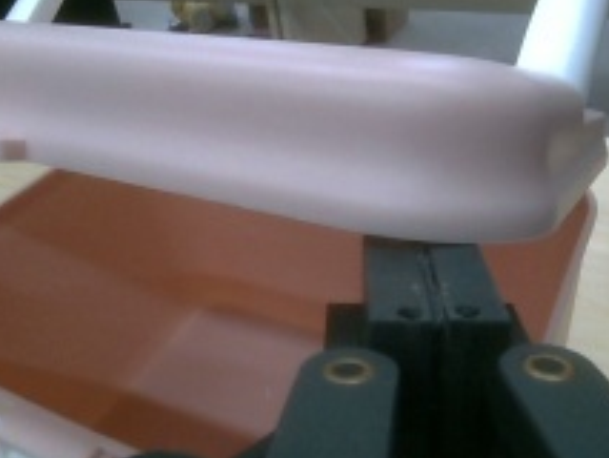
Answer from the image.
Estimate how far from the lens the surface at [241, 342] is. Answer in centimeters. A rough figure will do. ~34 centimeters
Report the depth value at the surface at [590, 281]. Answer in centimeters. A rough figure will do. ~34 centimeters
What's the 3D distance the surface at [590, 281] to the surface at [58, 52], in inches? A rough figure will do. ~12 inches
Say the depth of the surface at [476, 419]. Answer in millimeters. ~75 millimeters
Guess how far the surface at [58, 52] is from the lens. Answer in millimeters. ~118 millimeters
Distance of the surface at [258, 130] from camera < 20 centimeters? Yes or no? yes
